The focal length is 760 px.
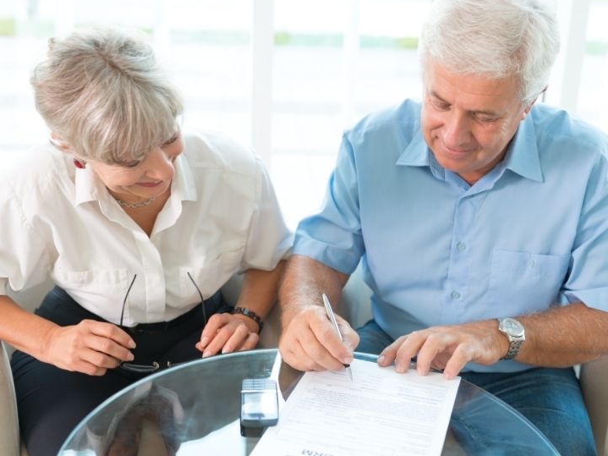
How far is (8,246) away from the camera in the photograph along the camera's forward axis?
1.61m

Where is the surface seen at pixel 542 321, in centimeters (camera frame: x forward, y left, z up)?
(155, -49, -19)

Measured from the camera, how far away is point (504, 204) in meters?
1.63

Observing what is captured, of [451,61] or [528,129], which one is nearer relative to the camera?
[451,61]

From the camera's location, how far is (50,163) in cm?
161

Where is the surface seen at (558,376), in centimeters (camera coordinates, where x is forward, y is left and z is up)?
(167, -56, -33)

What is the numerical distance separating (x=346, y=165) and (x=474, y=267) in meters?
0.37

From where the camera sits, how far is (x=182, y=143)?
154 cm

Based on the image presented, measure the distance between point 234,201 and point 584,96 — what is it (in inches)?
101

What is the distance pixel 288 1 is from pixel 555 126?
4.17 feet

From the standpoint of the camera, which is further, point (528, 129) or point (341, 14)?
point (341, 14)

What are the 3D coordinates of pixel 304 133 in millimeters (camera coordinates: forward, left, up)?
(3753, 0, 468)

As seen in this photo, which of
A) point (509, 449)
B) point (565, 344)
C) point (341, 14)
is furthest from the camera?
point (341, 14)

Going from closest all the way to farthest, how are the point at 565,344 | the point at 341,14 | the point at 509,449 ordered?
the point at 509,449 < the point at 565,344 < the point at 341,14

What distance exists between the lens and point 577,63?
240 centimetres

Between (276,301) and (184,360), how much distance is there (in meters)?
0.26

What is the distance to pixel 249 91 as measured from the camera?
7.94ft

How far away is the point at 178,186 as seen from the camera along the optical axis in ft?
5.44

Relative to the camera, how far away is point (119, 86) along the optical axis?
1371mm

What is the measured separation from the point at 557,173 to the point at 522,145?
94 millimetres

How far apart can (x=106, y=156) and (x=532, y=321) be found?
0.90 m

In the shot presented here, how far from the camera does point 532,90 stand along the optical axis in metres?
1.44
